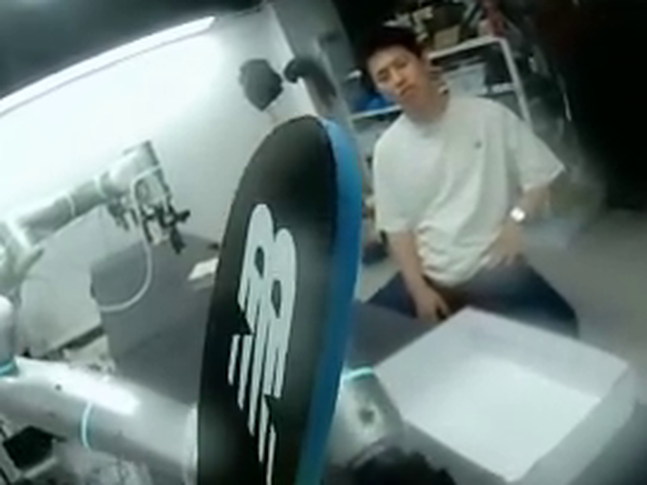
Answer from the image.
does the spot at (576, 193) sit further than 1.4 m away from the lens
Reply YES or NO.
YES
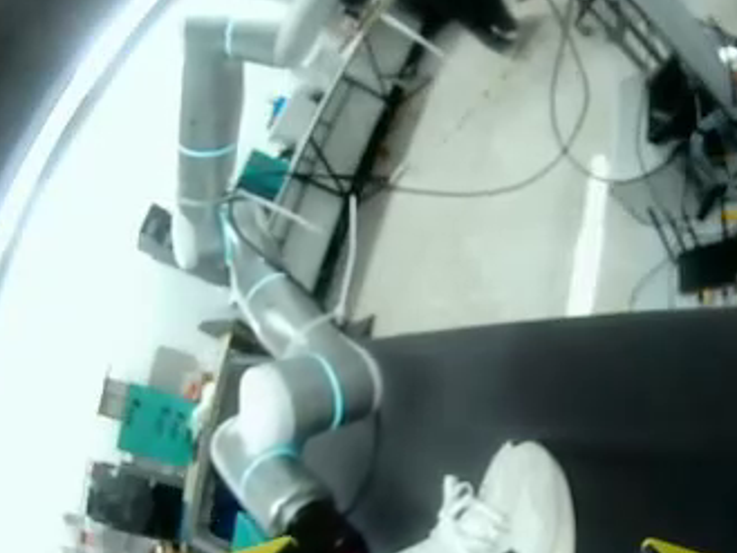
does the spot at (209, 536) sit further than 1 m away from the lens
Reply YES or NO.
YES
